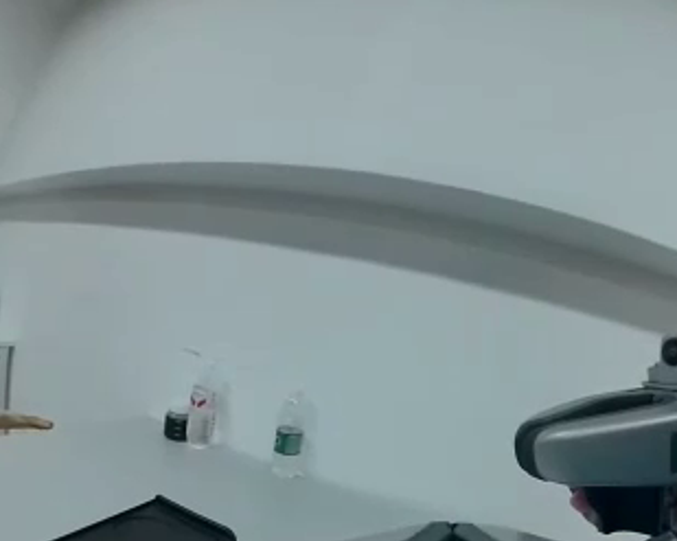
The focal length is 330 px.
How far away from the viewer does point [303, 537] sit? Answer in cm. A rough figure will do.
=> 47 cm
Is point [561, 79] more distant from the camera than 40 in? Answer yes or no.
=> no
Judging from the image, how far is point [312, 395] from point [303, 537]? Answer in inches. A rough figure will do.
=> 14 in
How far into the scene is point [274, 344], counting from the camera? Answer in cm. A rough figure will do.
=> 87 cm
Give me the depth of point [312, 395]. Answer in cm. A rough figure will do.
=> 80 cm
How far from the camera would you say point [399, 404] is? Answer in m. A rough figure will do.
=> 0.72 m
